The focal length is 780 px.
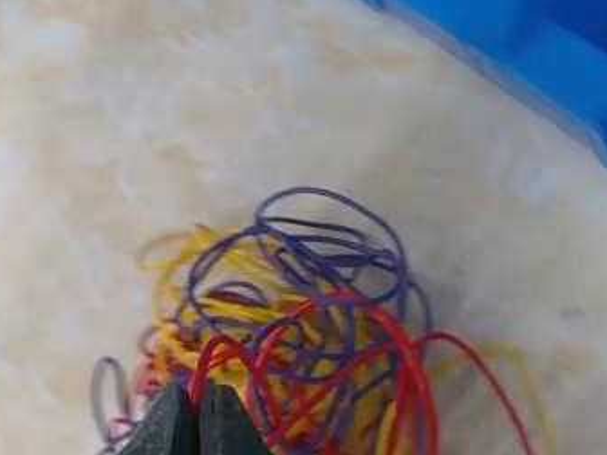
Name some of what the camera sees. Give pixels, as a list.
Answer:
- red cable [403,349]
- cables [308,275]

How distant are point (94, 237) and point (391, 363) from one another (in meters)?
0.14

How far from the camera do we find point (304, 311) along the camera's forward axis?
242 mm

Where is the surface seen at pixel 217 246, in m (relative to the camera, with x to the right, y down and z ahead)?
(-0.031, 0.007, 0.280)

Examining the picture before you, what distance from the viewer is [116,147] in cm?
31.3

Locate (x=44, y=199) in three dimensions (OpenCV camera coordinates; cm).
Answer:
(-11.0, -1.2, 32.4)

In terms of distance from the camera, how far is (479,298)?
0.804 feet

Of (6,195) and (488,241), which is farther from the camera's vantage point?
(6,195)

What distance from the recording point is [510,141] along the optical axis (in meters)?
0.25

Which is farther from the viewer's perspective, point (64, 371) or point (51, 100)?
point (51, 100)

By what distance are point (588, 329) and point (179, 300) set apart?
0.445ft

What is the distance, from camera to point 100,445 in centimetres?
29.1

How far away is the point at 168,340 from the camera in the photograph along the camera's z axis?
26.7 cm

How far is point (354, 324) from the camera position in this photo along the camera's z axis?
0.24 meters

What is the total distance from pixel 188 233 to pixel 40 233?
0.07m

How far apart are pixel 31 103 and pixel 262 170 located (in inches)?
4.75

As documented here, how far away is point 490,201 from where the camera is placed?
0.818ft
